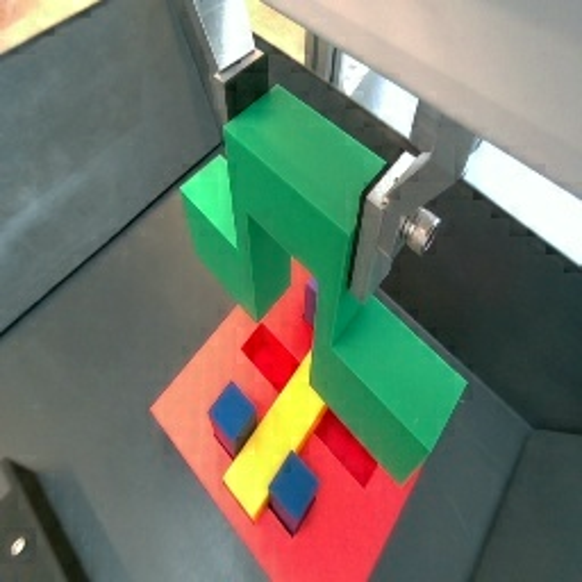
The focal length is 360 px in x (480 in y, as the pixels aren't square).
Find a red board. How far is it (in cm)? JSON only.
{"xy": [348, 524], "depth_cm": 31.9}
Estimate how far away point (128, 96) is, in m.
0.514
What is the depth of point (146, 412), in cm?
41.1
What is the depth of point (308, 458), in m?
0.343
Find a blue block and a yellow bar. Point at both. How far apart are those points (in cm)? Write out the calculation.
Blue block: at (233, 417), depth ≈ 30.2 cm
Yellow bar: at (287, 426), depth ≈ 32.5 cm
Difference across the image ≈ 4.8 cm
Depth difference = 32.5 - 30.2 = 2.3 cm
Straight-line distance = √(difference across the image² + depth difference²) = √(4.8² + 2.3²) = 5.3 cm
